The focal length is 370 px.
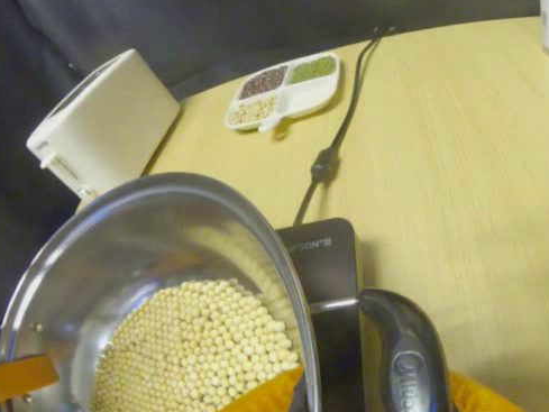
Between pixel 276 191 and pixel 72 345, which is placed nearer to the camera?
pixel 72 345

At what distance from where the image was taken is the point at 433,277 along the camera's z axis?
233 mm

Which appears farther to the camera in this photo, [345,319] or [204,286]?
[204,286]

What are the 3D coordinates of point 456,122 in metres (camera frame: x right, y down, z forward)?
(0.178, -0.099, 0.322)

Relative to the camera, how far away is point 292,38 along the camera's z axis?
574 millimetres

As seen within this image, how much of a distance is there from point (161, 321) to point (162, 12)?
583 mm

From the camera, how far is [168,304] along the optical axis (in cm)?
24.0

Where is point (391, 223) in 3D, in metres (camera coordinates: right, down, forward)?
(0.094, 0.016, 0.281)

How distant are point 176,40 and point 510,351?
27.85 inches

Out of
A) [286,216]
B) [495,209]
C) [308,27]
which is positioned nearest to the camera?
[495,209]

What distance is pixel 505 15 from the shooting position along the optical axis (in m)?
0.427

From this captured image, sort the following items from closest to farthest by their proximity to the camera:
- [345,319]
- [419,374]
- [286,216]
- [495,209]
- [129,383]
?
[419,374] < [345,319] < [129,383] < [495,209] < [286,216]

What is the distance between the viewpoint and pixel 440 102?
35.1 centimetres

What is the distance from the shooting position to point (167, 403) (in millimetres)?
193

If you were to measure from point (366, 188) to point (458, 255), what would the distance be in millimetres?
114

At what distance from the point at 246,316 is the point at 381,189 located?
17.8 cm

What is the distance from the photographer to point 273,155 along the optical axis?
407mm

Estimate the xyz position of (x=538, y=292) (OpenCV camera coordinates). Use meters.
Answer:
(0.172, 0.066, 0.186)

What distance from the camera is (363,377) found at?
0.158 metres

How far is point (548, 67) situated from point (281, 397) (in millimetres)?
467

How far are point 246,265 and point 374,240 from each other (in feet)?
0.387

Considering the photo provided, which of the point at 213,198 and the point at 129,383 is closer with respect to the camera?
the point at 213,198

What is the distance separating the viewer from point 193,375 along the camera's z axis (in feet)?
0.652
